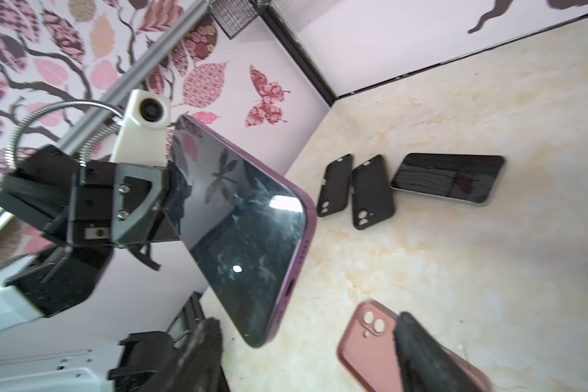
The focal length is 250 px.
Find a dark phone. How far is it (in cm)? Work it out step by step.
Position in the image: (446, 178)
Edges: (393, 177), (497, 180)
Size in the image = sqrt((497 - 393)^2 + (180 - 177)^2) = 104 px
Physical size: about 14.2 cm
Depth = focal length * physical size / size in the image = 250 * 14.2 / 104 = 34.1 cm
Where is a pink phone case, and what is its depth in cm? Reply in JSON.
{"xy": [372, 344], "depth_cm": 29.1}
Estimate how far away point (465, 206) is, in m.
0.315
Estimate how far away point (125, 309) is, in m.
0.640
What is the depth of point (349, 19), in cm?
64.4
